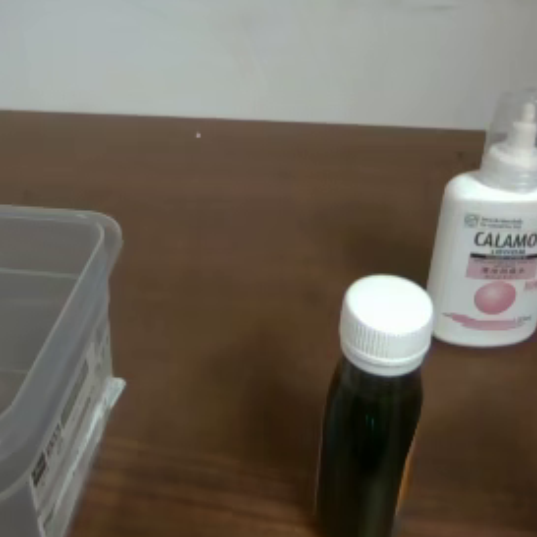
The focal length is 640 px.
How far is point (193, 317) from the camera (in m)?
0.37
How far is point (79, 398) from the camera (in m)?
0.25
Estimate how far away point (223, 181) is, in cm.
52.2
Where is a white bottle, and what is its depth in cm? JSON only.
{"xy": [504, 201], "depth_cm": 30.2}
